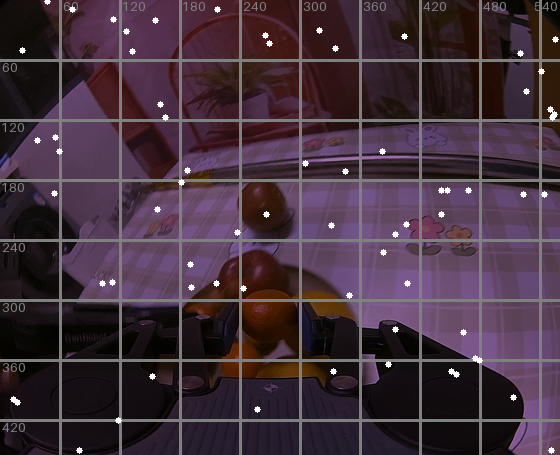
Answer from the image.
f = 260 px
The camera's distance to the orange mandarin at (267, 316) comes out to 12.7 centimeters.
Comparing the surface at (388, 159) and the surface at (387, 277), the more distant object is the surface at (388, 159).
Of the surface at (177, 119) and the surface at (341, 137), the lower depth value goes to the surface at (341, 137).
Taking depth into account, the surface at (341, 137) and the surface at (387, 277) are 30.5 centimeters apart.
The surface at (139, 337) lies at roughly 7.5 centimeters from the camera.
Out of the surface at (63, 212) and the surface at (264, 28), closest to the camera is the surface at (264, 28).
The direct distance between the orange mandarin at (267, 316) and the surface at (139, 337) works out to 6.6 centimeters.
